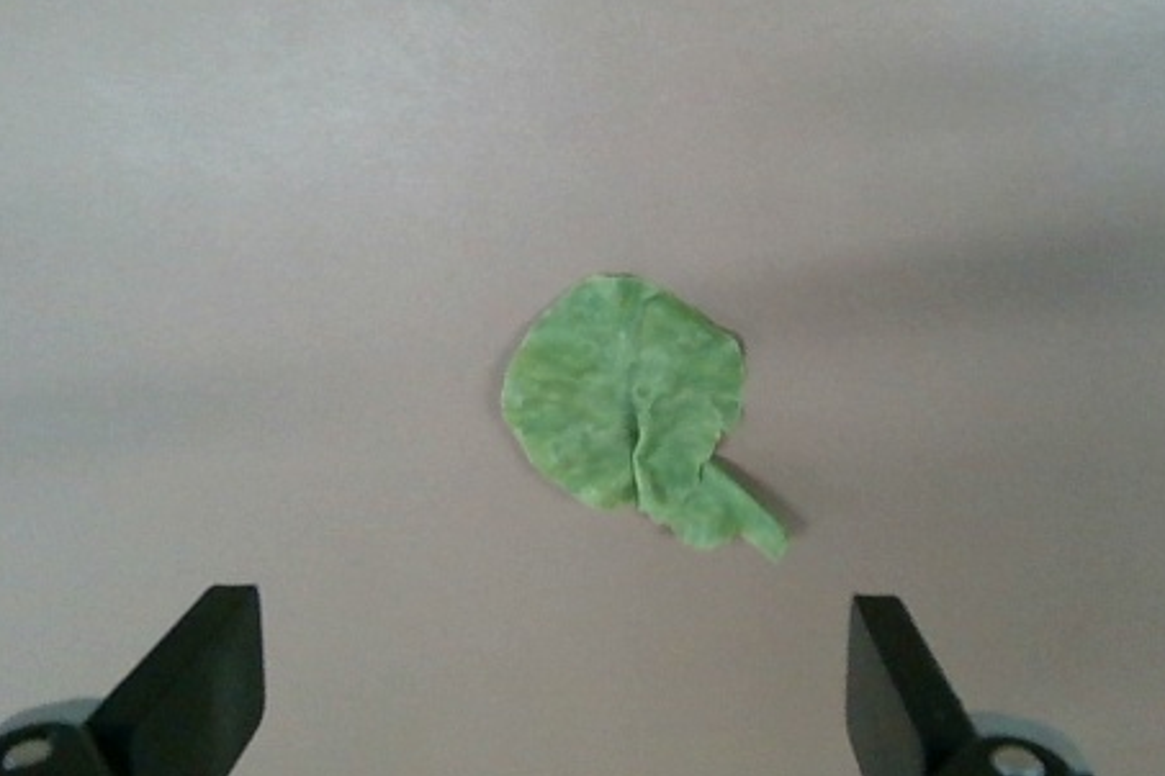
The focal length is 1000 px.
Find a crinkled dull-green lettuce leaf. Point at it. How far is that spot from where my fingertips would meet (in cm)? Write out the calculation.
Where the fingertips would meet: at (557, 644), depth ≈ 16.4 cm
Crinkled dull-green lettuce leaf: at (626, 379), depth ≈ 45.5 cm
Forward = object depth − fingertip depth = 45.5 − 16.4 = 29.1 cm
Right of the fingertips ≈ 1.3 cm
Down from the fingertips ≈ -1.2 cm
Distance = √(forward² + right² + down²) = √(29.1² + 1.3² + (-1.2)²) = 29.2 cm
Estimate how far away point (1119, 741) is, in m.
0.478
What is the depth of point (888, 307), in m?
0.447
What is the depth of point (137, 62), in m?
0.443
